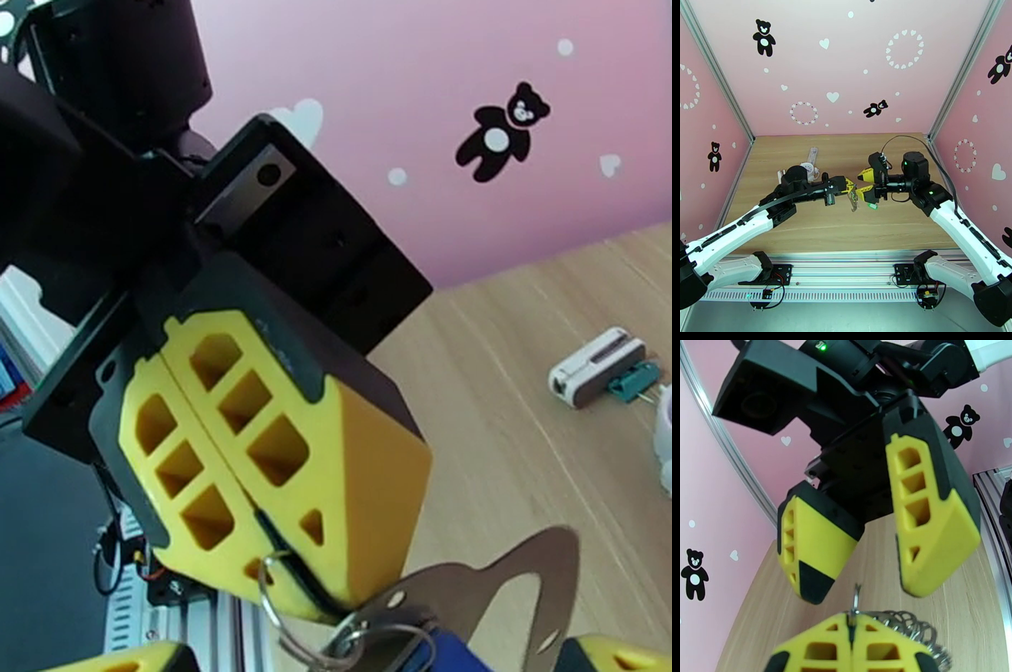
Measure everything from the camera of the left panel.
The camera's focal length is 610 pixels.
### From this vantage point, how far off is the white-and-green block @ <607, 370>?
0.524 metres

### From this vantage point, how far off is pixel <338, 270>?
0.159 metres

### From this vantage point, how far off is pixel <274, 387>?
0.112 metres

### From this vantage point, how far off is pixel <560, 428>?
0.517 metres

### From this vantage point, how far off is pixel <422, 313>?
0.727 metres

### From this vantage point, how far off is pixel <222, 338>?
0.121 metres

